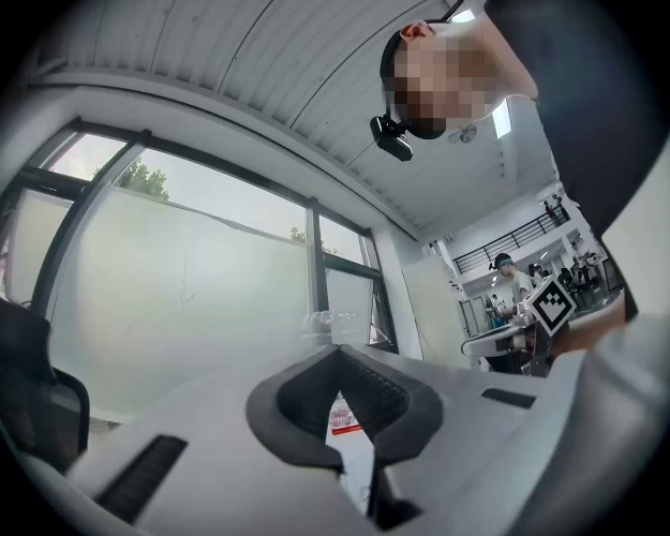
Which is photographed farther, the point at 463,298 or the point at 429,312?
the point at 463,298

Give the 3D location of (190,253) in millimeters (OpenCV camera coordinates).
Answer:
(-831, -81, 748)

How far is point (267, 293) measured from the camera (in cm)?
100.4

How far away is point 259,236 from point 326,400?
120.9 cm

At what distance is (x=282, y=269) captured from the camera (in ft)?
3.759

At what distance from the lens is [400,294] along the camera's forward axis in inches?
65.65

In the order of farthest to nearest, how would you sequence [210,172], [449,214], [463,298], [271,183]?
[449,214] > [463,298] > [271,183] > [210,172]

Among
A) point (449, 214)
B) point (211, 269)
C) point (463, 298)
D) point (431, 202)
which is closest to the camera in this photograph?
point (211, 269)

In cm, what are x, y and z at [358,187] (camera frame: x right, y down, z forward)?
(25.5, -88.6, 163.8)

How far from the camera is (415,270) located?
1600 mm

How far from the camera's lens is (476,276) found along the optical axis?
6.232m

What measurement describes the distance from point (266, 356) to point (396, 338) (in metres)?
1.304

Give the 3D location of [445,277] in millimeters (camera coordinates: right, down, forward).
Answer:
(1059, 89, 1363)

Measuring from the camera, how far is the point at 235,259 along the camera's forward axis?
0.932m

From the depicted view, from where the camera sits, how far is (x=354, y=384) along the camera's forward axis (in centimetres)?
8.5

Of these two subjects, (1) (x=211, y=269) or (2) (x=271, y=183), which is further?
(2) (x=271, y=183)

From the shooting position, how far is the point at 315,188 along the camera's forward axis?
149.3 cm

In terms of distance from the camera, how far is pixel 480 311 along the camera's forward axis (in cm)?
127.6

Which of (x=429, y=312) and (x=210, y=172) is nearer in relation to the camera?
(x=210, y=172)

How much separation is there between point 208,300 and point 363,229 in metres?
1.922

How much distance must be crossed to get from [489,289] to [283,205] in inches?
349.27

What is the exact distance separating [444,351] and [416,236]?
2.082 metres

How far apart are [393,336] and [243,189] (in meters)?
2.017
